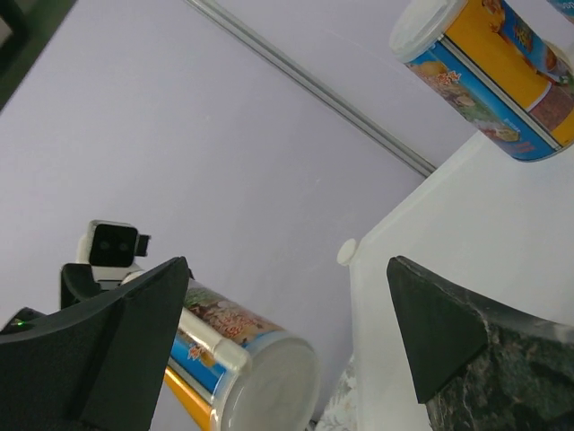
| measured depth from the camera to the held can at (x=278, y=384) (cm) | 16.8 |
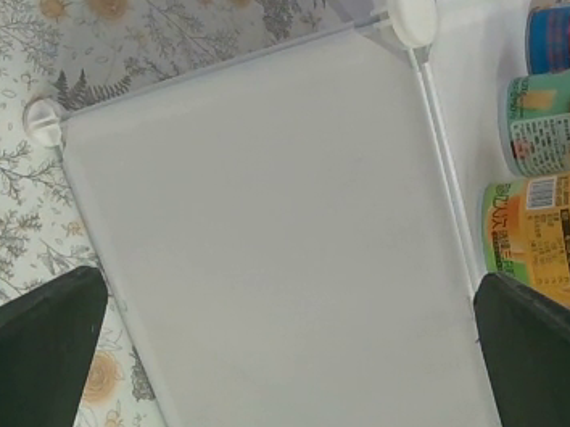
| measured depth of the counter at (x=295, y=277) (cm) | 38.0 |
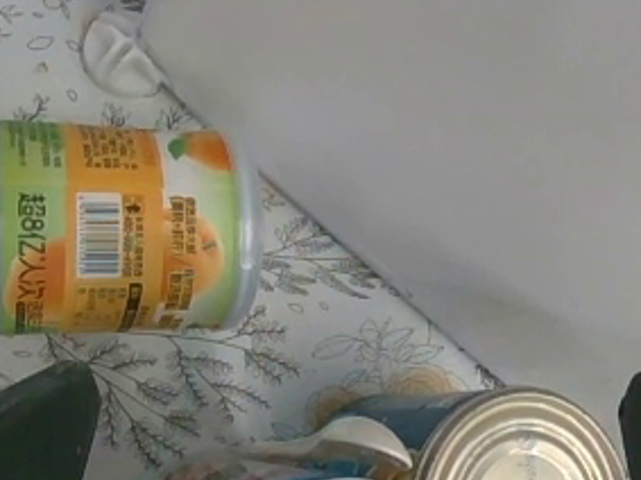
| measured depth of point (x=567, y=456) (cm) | 28.7 |
